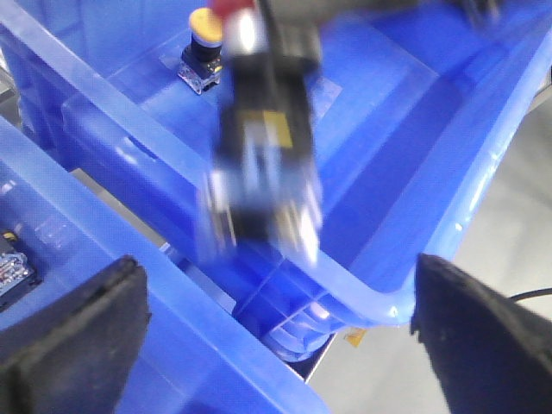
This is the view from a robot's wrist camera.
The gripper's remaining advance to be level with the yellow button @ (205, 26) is 33.4 cm.
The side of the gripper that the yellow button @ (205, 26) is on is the left.
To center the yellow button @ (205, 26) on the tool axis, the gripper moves 6.2 cm to the left and 7.5 cm up.
